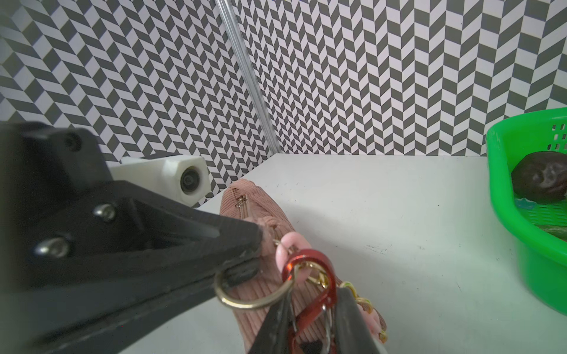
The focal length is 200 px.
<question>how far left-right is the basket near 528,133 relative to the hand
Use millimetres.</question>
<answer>305 mm to the right</answer>
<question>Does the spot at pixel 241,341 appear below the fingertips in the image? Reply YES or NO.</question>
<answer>YES</answer>
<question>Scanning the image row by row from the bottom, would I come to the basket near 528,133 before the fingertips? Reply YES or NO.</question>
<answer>NO</answer>
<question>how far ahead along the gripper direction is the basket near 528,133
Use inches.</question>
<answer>7.9 in</answer>
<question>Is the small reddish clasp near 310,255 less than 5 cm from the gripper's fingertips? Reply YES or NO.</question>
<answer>YES</answer>
